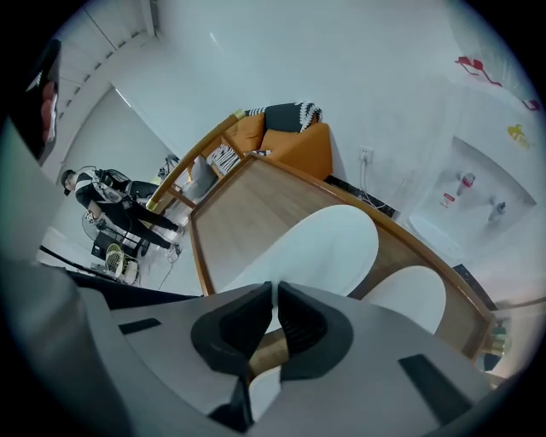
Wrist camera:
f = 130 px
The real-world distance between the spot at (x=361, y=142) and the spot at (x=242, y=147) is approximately 97.9 cm.
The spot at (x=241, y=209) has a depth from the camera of 29.4 cm.
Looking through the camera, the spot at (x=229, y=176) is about 39.2 cm away.
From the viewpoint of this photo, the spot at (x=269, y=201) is 26.5 cm away.
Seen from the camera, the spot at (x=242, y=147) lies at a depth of 109.9 cm.
